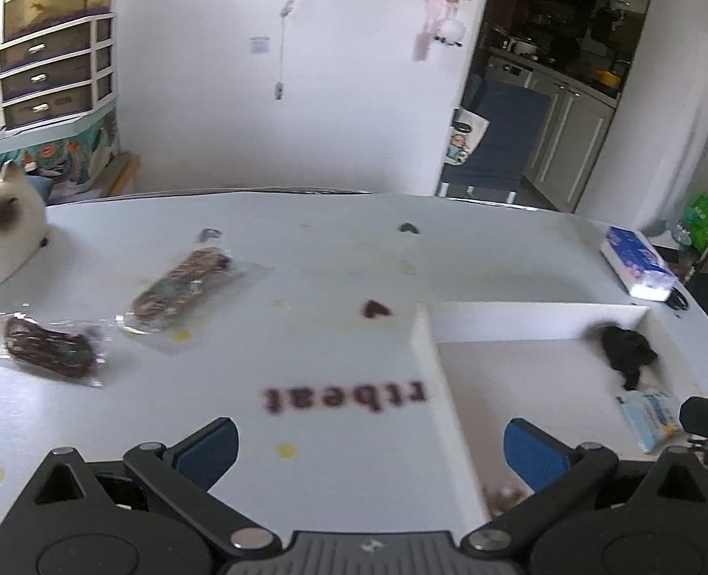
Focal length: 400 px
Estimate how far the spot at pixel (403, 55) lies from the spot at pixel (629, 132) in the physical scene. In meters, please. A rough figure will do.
1.32

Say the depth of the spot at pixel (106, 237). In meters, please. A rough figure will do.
0.45

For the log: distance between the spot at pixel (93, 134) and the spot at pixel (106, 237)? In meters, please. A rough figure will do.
0.75

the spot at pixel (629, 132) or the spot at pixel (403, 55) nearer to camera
spot at pixel (403, 55)

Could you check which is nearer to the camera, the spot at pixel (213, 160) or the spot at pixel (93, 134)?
spot at pixel (93, 134)

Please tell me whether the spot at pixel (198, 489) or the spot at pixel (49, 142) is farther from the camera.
spot at pixel (49, 142)

